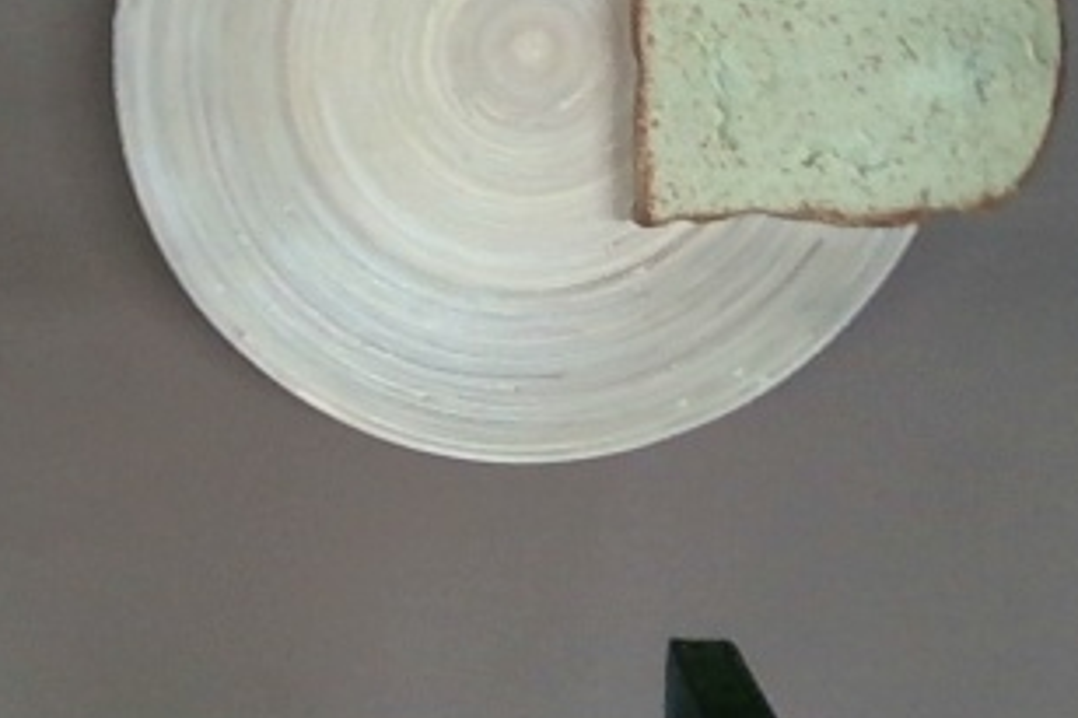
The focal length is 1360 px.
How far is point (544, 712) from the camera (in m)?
0.596
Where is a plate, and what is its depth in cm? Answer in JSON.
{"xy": [372, 54], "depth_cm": 50.1}
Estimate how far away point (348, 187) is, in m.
0.509
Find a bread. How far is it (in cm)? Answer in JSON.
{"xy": [841, 64], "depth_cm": 46.6}
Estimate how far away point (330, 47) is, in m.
0.498
